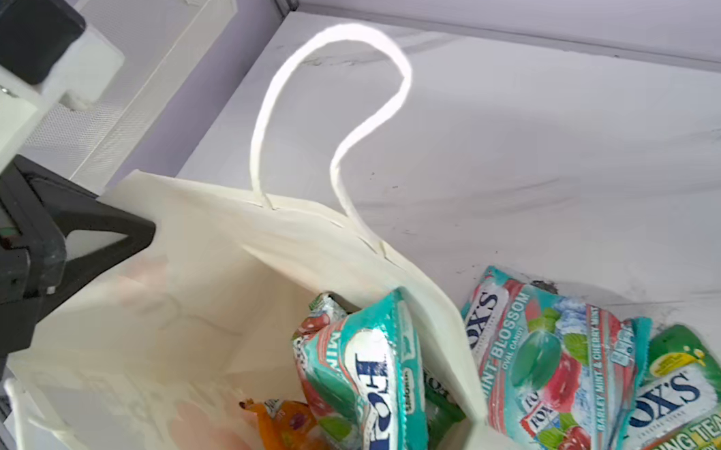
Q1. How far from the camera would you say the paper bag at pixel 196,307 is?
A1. 32.2 cm

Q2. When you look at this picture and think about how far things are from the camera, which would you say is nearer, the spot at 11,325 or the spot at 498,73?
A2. The spot at 11,325

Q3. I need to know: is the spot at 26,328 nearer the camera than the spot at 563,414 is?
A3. Yes

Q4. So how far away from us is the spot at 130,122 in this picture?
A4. 47.8 cm

